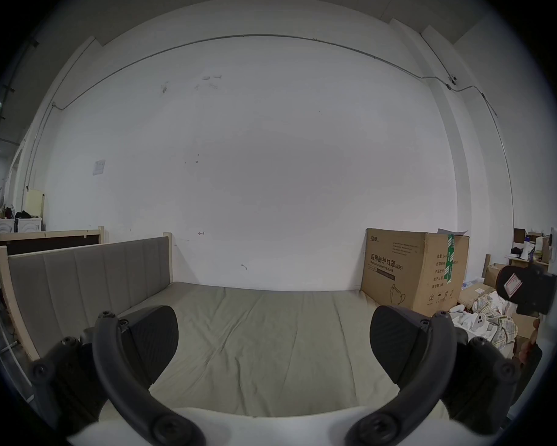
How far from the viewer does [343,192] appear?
1.250 m

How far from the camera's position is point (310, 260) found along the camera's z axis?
1.233 meters

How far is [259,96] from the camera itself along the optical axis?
47.88 inches

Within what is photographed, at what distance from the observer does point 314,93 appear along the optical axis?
1244 millimetres

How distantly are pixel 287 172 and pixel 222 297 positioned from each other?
971 mm

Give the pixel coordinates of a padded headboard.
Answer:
(89,277)

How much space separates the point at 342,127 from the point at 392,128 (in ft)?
1.908

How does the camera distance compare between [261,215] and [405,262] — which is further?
[261,215]

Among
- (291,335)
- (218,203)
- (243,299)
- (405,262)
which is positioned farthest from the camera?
(218,203)

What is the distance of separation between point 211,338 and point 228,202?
0.886 meters

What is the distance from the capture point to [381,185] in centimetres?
126.6

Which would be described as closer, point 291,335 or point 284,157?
point 291,335

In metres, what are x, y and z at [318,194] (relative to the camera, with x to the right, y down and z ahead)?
(0.297, -0.206, 1.240)

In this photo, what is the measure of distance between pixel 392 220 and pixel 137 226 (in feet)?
7.095

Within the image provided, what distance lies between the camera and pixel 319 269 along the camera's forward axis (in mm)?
1236

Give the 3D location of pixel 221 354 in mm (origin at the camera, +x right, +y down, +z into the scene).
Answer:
(-202, 474, 486)

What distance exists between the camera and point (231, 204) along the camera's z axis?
3.938 feet

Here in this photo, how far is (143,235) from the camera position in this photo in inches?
45.24
